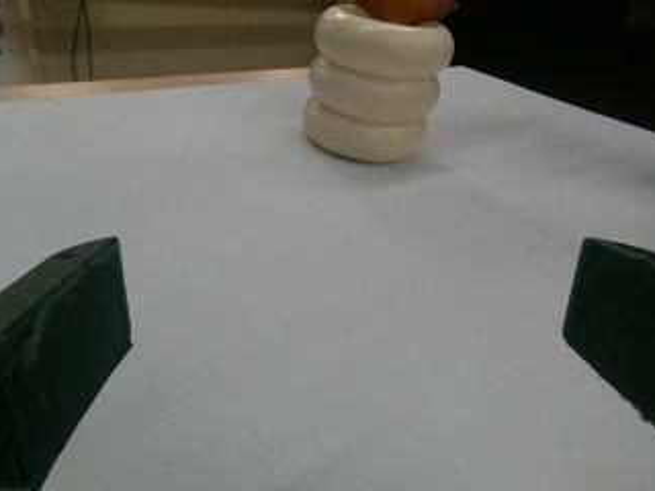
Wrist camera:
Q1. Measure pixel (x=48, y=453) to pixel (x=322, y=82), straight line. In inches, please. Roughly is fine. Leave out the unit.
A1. 12

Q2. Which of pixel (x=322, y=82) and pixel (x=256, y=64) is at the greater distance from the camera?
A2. pixel (x=256, y=64)

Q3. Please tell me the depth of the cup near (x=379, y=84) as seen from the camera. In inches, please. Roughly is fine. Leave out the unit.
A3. 12

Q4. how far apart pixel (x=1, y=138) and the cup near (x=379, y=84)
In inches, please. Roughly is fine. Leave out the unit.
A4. 11

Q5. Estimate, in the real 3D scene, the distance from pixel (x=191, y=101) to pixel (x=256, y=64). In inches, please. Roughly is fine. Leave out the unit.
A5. 53

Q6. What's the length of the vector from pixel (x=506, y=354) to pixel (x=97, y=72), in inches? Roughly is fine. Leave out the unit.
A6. 62

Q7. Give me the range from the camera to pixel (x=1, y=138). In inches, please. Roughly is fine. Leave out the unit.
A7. 12

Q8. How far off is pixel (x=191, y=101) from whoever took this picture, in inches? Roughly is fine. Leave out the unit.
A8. 16

